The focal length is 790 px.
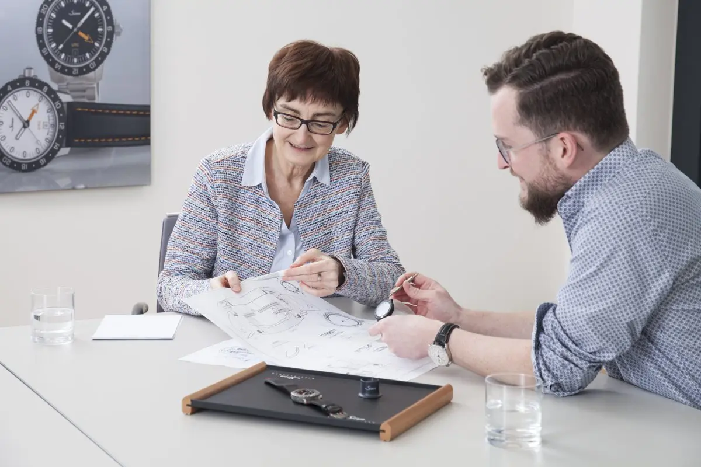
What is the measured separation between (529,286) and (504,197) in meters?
0.58

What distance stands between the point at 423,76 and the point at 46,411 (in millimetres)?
3220

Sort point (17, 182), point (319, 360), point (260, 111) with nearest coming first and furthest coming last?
1. point (319, 360)
2. point (17, 182)
3. point (260, 111)

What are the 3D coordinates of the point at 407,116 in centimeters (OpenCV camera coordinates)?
(30, -62, 422)

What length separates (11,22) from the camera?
309 cm

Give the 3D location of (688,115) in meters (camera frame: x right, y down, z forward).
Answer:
(1.81, -0.63, 4.23)

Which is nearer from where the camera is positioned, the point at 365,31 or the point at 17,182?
the point at 17,182

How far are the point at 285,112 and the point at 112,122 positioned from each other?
1.39 m

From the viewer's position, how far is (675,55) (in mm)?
4273

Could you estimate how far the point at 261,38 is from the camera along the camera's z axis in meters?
3.76

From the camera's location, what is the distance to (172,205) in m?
3.63

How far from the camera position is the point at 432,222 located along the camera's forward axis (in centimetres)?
437

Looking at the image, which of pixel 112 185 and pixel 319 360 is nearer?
pixel 319 360

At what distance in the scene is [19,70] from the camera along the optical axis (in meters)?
3.13

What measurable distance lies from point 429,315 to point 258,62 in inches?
86.8

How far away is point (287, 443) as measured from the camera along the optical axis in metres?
1.23

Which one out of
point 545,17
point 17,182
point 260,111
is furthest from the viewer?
point 545,17

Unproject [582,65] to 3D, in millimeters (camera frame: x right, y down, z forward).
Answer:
(437, -317, 1496)

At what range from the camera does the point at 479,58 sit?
4391mm

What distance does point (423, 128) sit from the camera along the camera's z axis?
428cm

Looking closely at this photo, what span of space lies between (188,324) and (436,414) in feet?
2.64

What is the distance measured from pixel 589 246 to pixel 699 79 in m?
3.21
